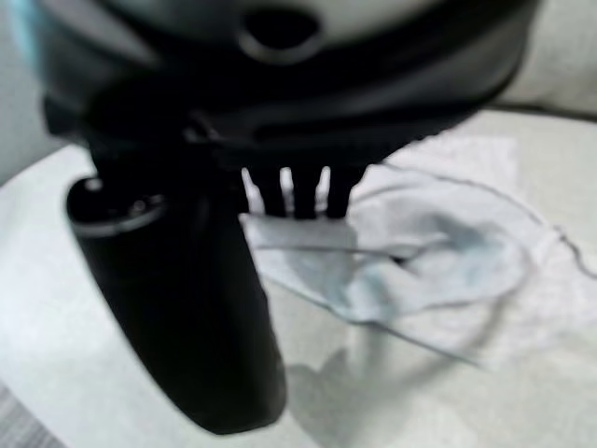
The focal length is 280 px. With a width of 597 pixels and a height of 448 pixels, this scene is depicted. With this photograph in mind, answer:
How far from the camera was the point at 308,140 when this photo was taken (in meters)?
0.062

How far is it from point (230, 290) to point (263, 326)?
16 mm

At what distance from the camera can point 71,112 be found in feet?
0.158

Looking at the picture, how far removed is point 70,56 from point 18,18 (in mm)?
11

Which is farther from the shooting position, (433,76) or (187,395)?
(187,395)

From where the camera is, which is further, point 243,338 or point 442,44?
point 243,338

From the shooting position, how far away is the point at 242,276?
6.7 centimetres

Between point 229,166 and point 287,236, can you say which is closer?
point 229,166

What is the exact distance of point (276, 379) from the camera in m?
0.084

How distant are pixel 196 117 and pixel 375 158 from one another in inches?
1.72

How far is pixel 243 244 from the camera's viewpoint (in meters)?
0.067

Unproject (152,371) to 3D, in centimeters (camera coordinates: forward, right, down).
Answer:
(6.4, -3.3, 3.1)

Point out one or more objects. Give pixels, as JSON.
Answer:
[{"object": "cloth", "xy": [439, 252]}]

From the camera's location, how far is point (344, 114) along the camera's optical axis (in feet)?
0.173

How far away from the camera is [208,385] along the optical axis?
0.221 ft

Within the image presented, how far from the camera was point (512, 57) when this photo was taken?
5.8 cm

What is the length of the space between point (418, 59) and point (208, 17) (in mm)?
32

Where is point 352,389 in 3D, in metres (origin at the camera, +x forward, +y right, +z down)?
(0.134, 0.026, 0.074)
